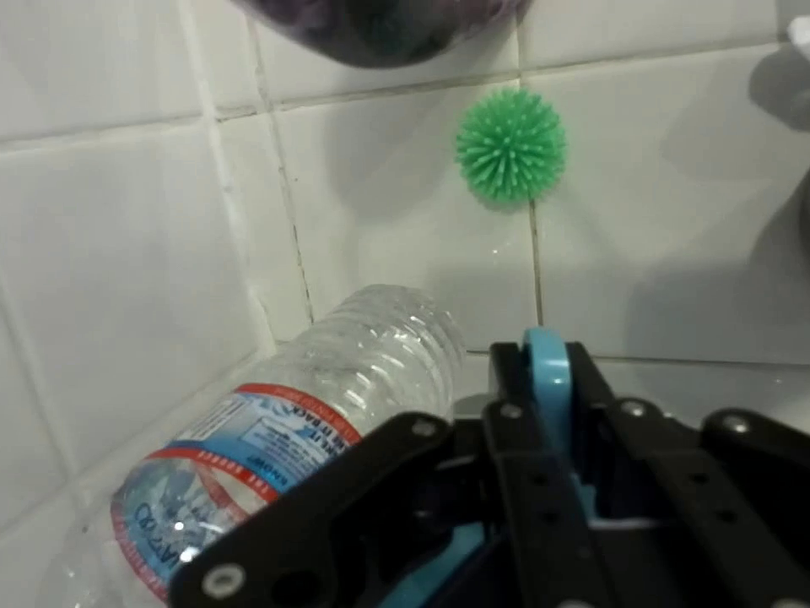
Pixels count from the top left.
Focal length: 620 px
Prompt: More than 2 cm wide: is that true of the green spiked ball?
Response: yes

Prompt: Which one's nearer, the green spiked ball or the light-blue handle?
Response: the light-blue handle

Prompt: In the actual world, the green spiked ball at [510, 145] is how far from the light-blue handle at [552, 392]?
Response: 9.4 cm

